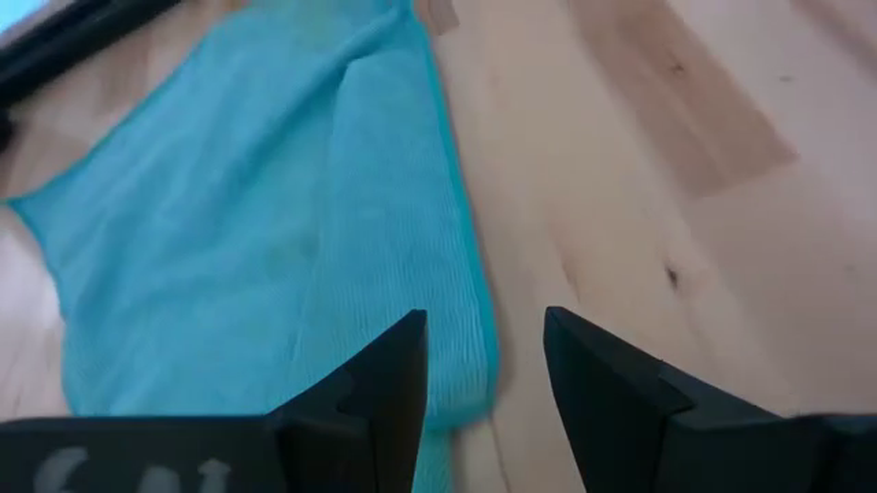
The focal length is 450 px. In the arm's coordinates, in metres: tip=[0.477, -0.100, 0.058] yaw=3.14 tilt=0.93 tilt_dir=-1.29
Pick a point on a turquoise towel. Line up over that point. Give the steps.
Turquoise towel: at (254, 226)
Where the gripper would land: (531, 383)
Error right in the image ≈ -0.138 m
Error up in the image ≈ 0.094 m
Image right, in the arm's axes = (cos(yaw), sin(yaw)) = (cos(3.14), sin(3.14)) = (-1.000, 0.002)
Image up, in the arm's axes = (-sin(yaw), cos(yaw)) = (-0.002, -1.000)
Move = error right · image right + error up · image up = -0.138 · (-1.000, 0.002) + 0.094 · (-0.002, -1.000) = (0.138, -0.094) m
Goal = tip + move = (0.477, -0.100) + (0.138, -0.094) = (0.615, -0.194) m
Length of the move = √(0.138² + (-0.094)²) = 0.167 m
Lined up already (within 0.02 m)? 0.167 ≥ 0.02, so no
